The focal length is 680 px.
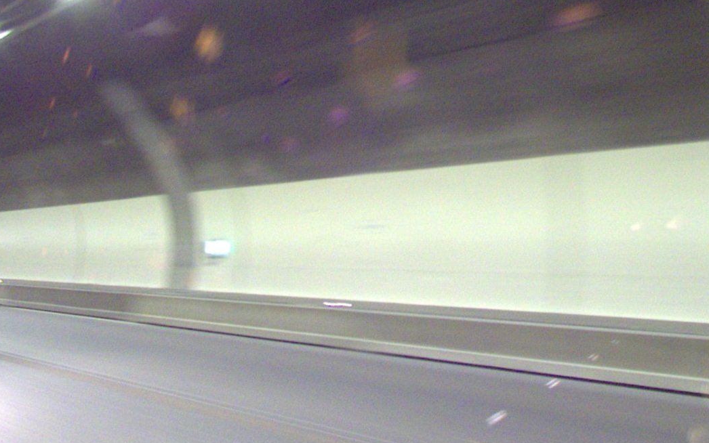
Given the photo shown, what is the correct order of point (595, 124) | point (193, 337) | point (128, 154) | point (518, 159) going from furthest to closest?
point (128, 154) > point (518, 159) > point (595, 124) > point (193, 337)

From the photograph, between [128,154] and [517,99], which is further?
[128,154]

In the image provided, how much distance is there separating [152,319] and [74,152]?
13.5m

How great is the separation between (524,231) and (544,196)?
2.73ft

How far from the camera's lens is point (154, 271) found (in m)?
22.5

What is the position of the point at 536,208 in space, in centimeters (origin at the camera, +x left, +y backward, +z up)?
(-361, -1335, 24)

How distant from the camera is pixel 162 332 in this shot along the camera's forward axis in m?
11.6

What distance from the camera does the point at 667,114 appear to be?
11304 millimetres

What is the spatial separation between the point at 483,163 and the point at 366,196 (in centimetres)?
338

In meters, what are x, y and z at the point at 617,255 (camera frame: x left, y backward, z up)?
(-4.80, -12.24, -0.60)

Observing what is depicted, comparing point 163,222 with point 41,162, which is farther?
point 41,162

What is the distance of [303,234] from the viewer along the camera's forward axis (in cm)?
1783

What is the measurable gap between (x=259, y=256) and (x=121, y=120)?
20.5 feet

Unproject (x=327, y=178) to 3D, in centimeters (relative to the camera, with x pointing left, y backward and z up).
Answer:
(68, -1695, 105)

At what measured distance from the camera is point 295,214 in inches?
710

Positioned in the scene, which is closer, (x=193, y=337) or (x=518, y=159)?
(x=193, y=337)

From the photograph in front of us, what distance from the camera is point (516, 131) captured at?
1318 centimetres

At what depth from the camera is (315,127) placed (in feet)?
53.7

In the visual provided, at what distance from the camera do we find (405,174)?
15.3 m

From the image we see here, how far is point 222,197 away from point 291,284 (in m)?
3.82

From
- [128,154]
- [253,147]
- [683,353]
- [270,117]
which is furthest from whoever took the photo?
[128,154]

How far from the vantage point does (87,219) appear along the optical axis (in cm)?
2578

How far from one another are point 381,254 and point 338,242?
4.86 feet
